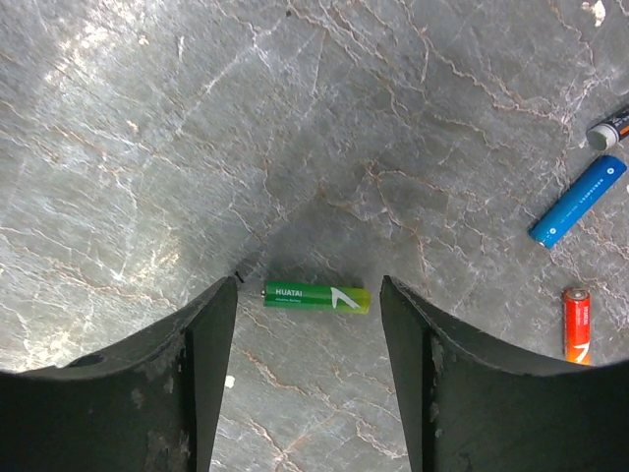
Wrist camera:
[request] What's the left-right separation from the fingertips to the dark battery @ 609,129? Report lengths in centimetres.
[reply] Should be 11.5 centimetres right.
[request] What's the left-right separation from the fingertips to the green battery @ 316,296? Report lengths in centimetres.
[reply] Should be 0.4 centimetres right.
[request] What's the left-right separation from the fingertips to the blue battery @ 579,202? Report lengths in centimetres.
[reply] Should be 11.0 centimetres right.
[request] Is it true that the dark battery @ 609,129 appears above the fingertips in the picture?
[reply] Yes.
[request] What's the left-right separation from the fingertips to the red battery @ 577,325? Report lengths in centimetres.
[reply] Should be 12.7 centimetres right.
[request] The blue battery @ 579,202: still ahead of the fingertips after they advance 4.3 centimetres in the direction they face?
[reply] No.
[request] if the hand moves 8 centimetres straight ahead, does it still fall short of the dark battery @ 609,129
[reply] No.
